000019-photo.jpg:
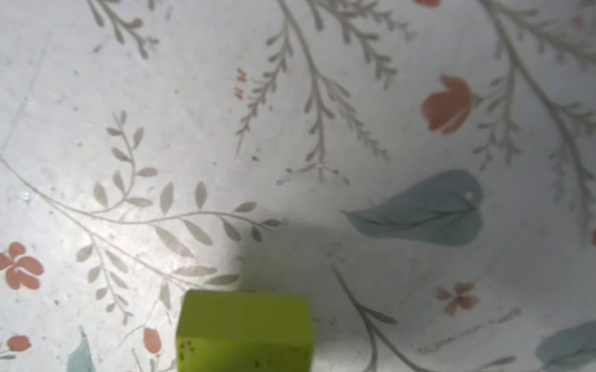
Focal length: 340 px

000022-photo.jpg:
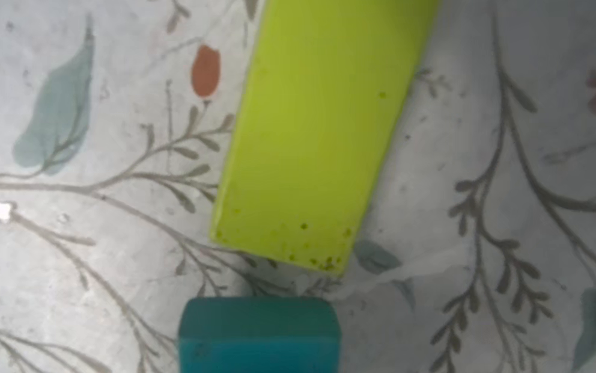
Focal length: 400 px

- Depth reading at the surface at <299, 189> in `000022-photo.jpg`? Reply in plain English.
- Seen from the camera, the surface at <299, 189> in `000022-photo.jpg` lies at a depth of 8cm.
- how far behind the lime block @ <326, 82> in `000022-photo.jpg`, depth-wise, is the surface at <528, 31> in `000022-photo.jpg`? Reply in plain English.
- Taking the lime block @ <326, 82> in `000022-photo.jpg` as the reference, the surface at <528, 31> in `000022-photo.jpg` is farther away by 2cm.
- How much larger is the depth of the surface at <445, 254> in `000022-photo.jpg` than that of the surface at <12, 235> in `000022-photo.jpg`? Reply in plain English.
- The front-to-back separation from the surface at <12, 235> in `000022-photo.jpg` back to the surface at <445, 254> in `000022-photo.jpg` is 2cm.
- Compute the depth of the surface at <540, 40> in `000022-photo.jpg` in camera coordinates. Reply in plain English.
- The surface at <540, 40> in `000022-photo.jpg` sits 10cm from the camera.
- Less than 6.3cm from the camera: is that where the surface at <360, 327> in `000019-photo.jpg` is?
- No
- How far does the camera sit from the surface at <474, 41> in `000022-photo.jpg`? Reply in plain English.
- Seen from the camera, the surface at <474, 41> in `000022-photo.jpg` lies at a depth of 10cm.
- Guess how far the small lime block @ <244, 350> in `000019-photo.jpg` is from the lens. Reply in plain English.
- The small lime block @ <244, 350> in `000019-photo.jpg` has a depth from the camera of 7cm.
